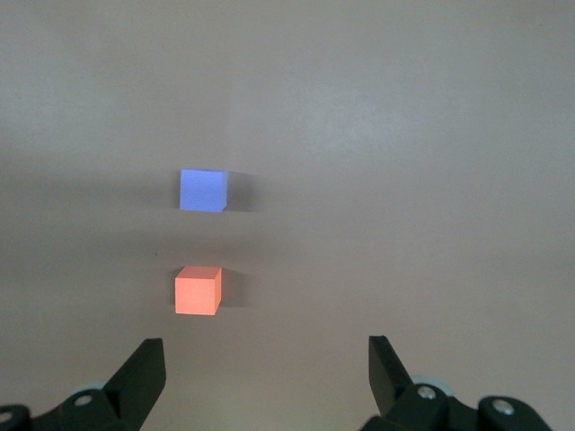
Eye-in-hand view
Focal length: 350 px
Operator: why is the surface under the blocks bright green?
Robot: it isn't green, it's grey
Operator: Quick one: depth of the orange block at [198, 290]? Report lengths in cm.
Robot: 54.1 cm
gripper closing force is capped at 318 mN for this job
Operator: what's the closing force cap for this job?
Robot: the closing force is capped at 318 mN.
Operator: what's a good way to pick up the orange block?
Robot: center the open fingers over it and close gently on two opposite sides.
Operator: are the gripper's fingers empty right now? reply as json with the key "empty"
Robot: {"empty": true}
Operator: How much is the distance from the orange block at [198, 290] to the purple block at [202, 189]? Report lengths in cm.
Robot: 15.9 cm
